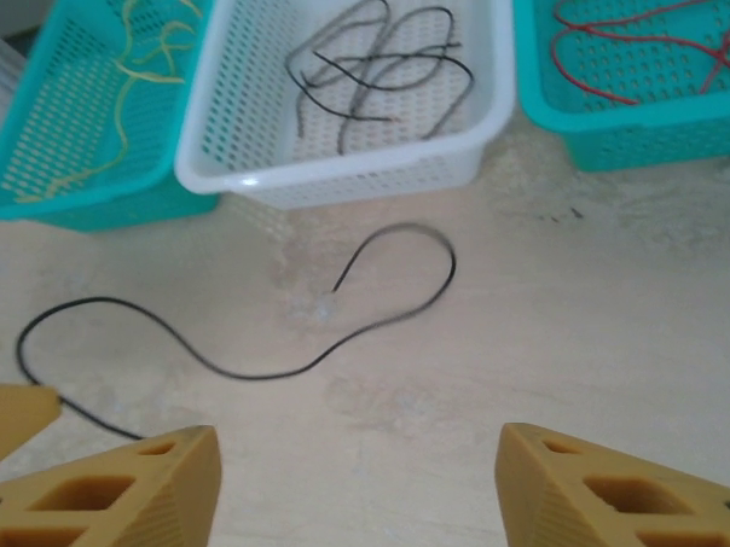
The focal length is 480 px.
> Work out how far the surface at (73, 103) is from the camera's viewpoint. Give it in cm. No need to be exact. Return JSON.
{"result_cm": 58}
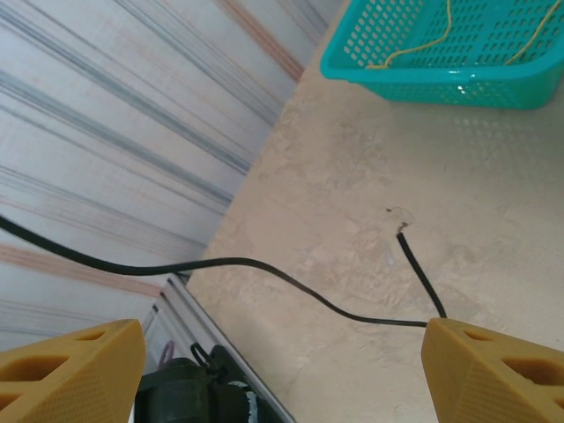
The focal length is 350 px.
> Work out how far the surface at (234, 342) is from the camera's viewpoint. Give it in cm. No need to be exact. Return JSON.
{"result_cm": 50}
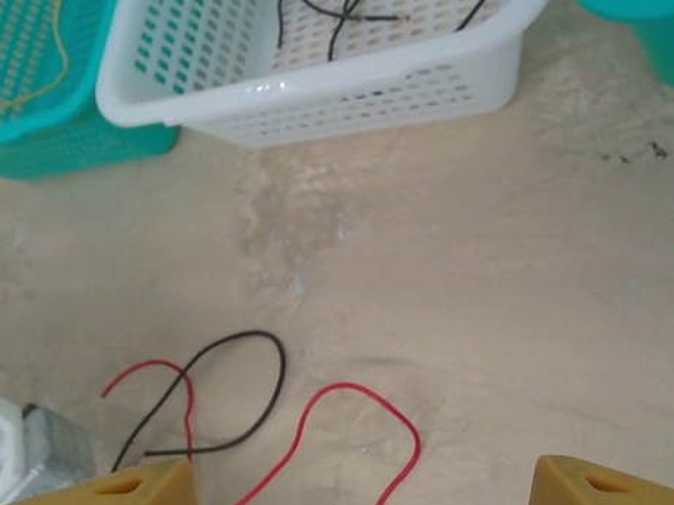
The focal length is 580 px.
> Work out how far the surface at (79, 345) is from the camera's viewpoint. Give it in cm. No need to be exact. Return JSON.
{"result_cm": 44}
